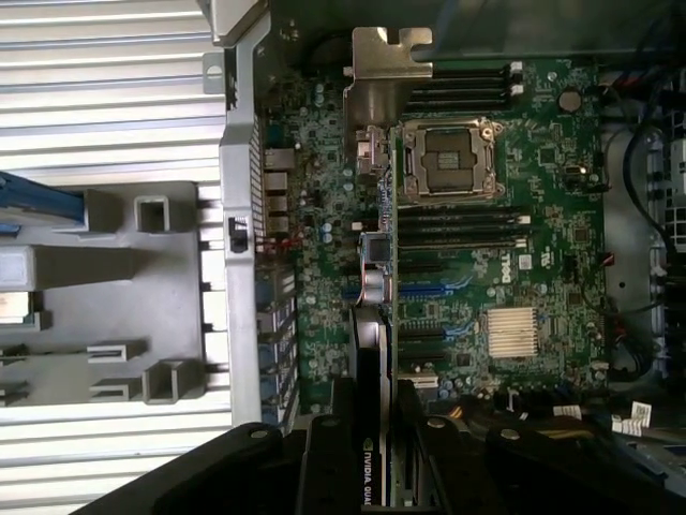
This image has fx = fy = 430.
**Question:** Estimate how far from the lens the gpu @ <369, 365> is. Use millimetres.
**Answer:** Around 150mm.

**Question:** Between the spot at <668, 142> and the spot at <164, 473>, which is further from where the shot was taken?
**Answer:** The spot at <668, 142> sits farther back.

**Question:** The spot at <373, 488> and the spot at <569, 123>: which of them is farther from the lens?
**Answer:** The farther one is the spot at <569, 123>.

